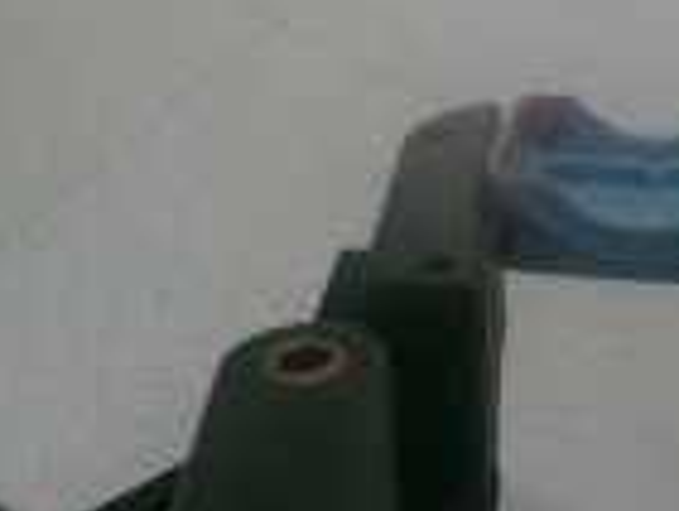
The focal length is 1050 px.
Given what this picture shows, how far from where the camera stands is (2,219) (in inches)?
6.87

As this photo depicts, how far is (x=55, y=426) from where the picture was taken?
0.15 meters

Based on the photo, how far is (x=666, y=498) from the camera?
5.52 inches

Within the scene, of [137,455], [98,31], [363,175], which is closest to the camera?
[137,455]

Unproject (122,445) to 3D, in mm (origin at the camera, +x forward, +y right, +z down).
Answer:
(150, -27, 25)

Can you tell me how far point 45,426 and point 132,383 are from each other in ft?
0.04

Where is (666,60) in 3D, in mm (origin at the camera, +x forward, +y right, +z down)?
(192, 63, -37)

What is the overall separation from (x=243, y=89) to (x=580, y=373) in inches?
3.15

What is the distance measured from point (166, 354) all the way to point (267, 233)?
0.03m

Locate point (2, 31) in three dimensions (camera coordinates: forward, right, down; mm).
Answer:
(201, -60, -41)

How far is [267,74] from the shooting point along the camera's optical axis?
192 mm

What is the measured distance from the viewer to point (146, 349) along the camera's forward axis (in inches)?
6.25

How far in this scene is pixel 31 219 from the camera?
0.17 m

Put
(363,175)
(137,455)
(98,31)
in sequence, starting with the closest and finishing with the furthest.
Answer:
(137,455) → (363,175) → (98,31)

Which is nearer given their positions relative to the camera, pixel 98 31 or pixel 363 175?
pixel 363 175

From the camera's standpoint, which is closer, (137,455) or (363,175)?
(137,455)

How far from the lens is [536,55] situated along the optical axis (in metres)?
0.19

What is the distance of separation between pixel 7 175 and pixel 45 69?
0.082ft

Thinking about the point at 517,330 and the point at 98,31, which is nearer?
the point at 517,330

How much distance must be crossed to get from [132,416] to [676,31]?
0.12 metres

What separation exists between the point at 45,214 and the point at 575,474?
0.09 meters

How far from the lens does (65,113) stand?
0.19 metres

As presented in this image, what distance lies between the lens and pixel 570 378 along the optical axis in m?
0.15
